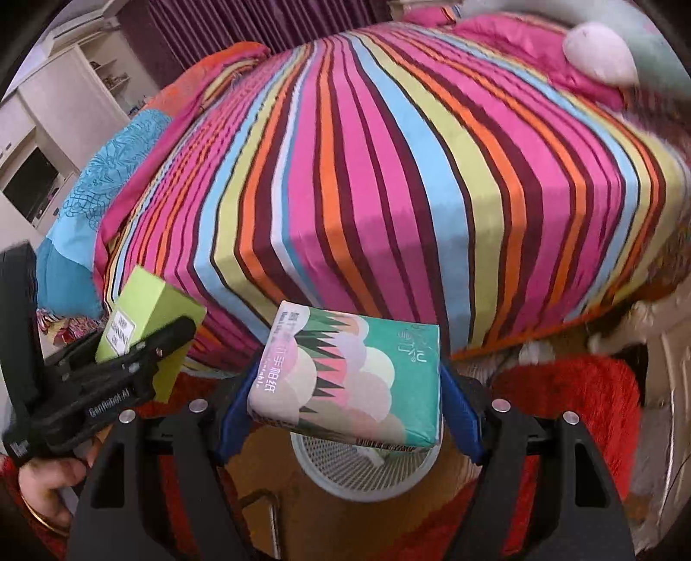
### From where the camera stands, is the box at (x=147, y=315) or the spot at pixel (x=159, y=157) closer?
the box at (x=147, y=315)

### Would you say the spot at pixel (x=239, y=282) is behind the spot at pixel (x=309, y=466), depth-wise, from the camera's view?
no

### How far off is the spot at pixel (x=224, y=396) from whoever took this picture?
~76 millimeters

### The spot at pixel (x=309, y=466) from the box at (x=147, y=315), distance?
~363 millimeters

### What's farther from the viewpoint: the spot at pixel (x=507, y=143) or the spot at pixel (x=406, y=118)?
the spot at pixel (x=406, y=118)

